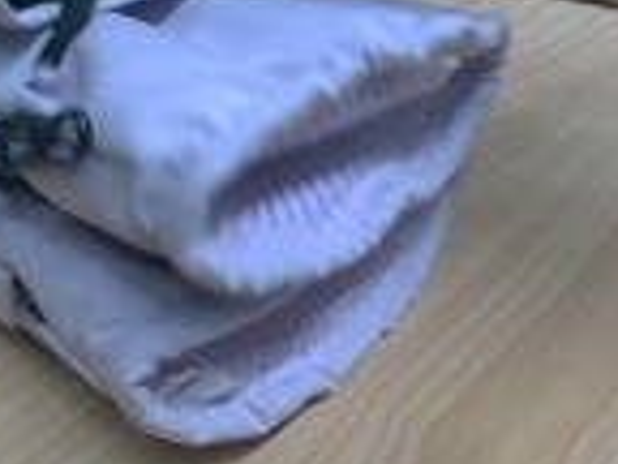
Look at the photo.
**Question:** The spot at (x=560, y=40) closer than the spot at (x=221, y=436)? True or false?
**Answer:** false

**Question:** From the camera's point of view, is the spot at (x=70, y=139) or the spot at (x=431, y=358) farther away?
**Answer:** the spot at (x=431, y=358)

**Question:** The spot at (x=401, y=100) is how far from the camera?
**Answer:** 192 millimeters

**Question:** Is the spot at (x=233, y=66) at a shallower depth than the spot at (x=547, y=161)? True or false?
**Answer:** true

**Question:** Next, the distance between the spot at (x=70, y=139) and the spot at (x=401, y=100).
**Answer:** 68 millimeters

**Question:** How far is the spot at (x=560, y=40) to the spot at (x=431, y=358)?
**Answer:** 191 millimeters

